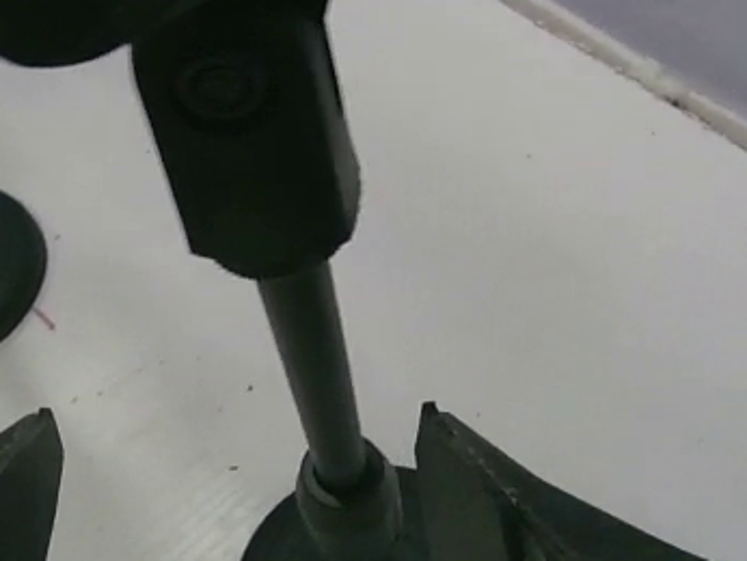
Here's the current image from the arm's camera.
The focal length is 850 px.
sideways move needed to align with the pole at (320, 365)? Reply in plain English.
My estimate is 0.014 m to the right.
